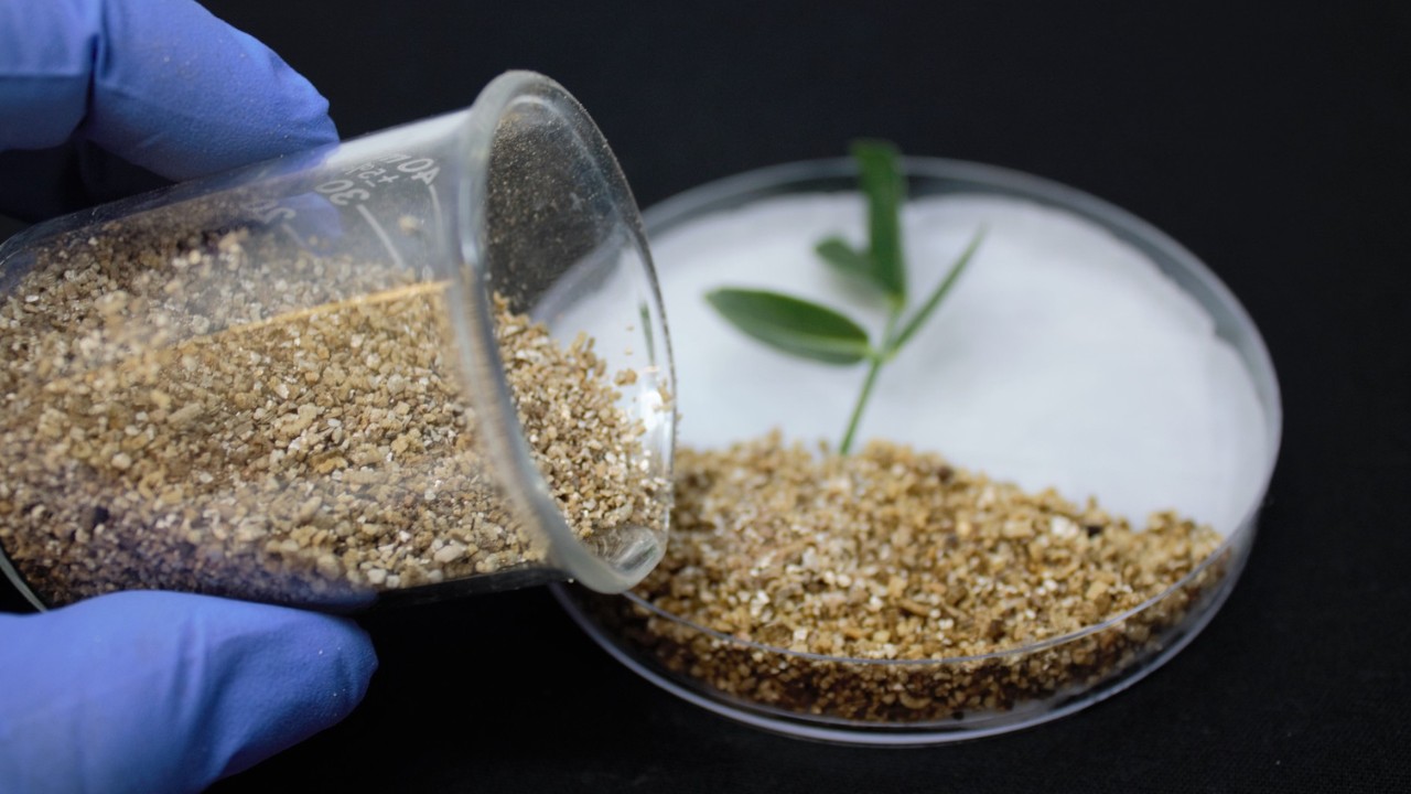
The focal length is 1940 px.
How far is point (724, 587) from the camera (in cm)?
21.1
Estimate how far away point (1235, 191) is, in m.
0.272
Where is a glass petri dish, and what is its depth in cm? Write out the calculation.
Location: (966, 433)
Endpoints: (575, 621), (1248, 315)
Size in the image = sqrt((1248 - 575)^2 + (621 - 315)^2) = 739 px
True size: about 8.9 cm
Distance = focal length * true size / size in the image = 1940 * 8.9 / 739 = 23.4 cm
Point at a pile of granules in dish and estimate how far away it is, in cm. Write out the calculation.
Location: (901, 583)
Endpoints: (650, 576), (1197, 592)
Size in the image = sqrt((1197 - 650)^2 + (592 - 576)^2) = 547 px
True size: about 6.0 cm
Distance = focal length * true size / size in the image = 1940 * 6.0 / 547 = 21.3 cm
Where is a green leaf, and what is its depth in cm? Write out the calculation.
Location: (883, 214)
Endpoints: (873, 140), (895, 306)
Size in the image = sqrt((895 - 873)^2 + (306 - 140)^2) = 167 px
True size: about 2.2 cm
Distance = focal length * true size / size in the image = 1940 * 2.2 / 167 = 25.6 cm
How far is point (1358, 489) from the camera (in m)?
0.233
